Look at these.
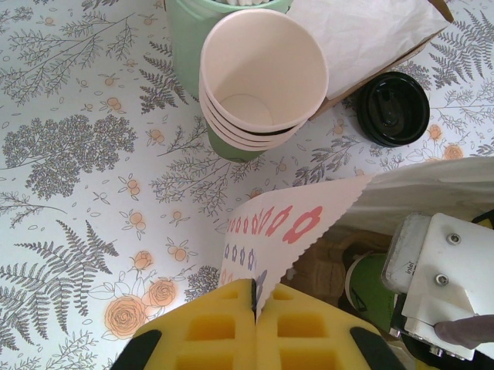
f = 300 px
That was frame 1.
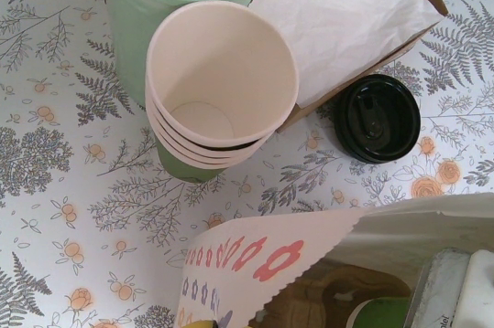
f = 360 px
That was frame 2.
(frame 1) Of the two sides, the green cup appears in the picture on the right.
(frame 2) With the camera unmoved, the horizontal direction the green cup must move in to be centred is right.
